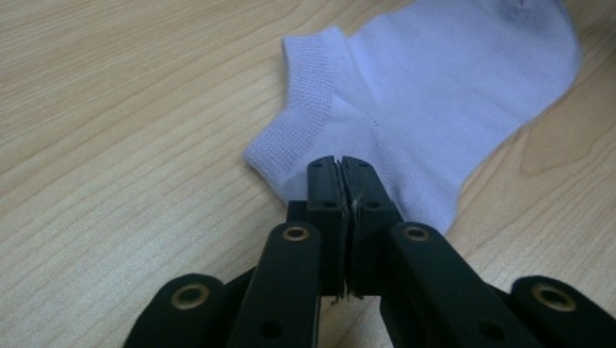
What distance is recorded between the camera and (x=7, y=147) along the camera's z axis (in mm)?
116

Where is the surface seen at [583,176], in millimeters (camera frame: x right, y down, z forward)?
(111, 1, 126)

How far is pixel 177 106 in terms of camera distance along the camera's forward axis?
0.129 meters

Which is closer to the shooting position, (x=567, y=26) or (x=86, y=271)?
(x=86, y=271)

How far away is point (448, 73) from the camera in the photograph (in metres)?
0.142

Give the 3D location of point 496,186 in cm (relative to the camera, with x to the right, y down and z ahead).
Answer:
(7.3, 0.5, 12.1)

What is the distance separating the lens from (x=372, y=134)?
0.393 ft

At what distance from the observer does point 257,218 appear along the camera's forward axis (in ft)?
0.363

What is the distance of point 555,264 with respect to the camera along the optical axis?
0.109 meters

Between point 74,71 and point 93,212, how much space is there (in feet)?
0.222

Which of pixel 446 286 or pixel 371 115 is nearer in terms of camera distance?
pixel 446 286

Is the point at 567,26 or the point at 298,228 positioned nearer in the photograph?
the point at 298,228

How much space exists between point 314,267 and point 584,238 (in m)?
0.114

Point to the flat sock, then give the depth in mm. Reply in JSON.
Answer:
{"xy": [436, 94], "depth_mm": 136}

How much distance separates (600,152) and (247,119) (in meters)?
0.148

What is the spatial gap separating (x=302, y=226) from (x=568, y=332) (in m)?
0.050

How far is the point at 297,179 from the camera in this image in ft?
0.325

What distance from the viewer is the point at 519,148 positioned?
0.426 feet
